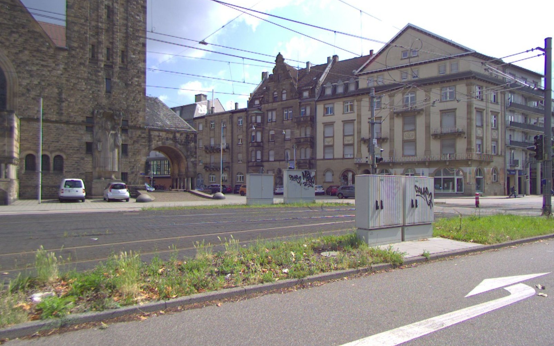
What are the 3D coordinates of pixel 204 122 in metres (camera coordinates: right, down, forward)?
(-15.54, -10.31, 72.69)

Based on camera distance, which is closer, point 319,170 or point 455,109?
point 455,109

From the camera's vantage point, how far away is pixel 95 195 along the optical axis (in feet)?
100

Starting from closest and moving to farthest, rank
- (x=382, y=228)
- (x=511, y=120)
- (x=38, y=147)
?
(x=382, y=228) → (x=38, y=147) → (x=511, y=120)

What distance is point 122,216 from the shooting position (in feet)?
40.8

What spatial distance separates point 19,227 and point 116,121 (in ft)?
85.0

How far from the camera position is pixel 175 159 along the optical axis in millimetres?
39702

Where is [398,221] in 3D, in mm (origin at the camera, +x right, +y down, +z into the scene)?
(2705, 1031, 7625)

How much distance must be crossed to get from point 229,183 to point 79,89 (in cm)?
3957

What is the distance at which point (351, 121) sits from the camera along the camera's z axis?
5542cm

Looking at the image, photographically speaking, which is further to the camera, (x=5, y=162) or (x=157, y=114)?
(x=157, y=114)

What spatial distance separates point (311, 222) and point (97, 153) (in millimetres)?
27896

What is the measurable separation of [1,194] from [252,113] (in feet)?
152

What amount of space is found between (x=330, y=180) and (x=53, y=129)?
39.9 metres

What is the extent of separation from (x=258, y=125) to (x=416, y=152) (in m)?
28.8

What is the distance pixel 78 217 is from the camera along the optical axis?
38.8 ft

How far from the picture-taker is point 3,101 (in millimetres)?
28625

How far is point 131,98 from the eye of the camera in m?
33.5

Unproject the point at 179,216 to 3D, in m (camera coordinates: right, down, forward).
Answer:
(-3.65, 1.55, 12.61)

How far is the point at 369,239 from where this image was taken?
7073mm

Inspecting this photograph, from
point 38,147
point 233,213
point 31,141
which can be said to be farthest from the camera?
point 31,141

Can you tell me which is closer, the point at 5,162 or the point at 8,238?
the point at 8,238

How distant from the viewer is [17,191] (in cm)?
2838
